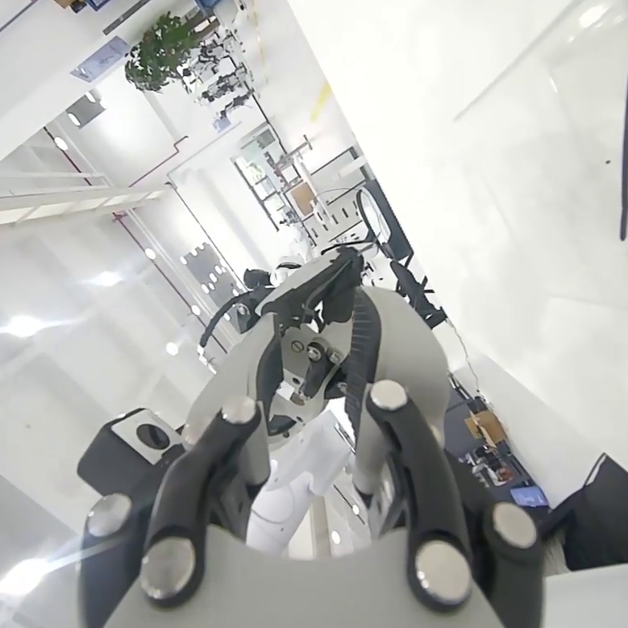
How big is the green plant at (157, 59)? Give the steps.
True span ≈ 106.8 cm
Edge pixels: (136, 87), (187, 23)
Span in pixels = √((187 − 136)² + (87 − 23)²) = 82 px
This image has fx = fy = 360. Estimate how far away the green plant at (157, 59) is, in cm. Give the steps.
Distance = focal length × true span ÷ span in pixels = 360 × 106.8 ÷ 82 = 468.9 cm
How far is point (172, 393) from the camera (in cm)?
579.5
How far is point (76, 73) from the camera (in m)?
4.526
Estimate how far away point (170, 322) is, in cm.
639.5
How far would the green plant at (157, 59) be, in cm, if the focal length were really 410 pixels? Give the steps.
Distance = focal length × true span ÷ span in pixels = 410 × 106.8 ÷ 82 = 534.0 cm
